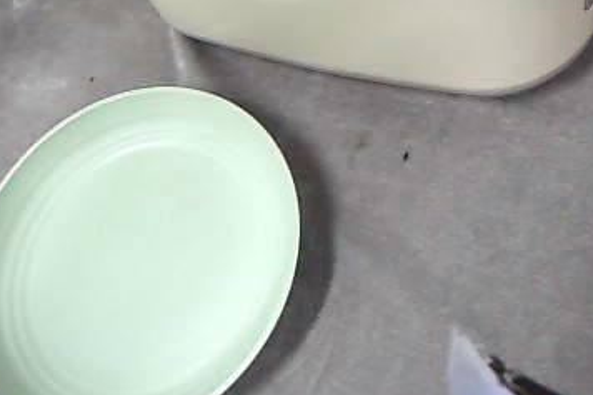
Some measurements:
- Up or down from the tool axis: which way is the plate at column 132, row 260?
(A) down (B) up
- A
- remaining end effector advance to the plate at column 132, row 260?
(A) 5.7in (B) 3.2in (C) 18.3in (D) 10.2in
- D
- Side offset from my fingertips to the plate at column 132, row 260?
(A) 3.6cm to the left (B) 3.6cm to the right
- A
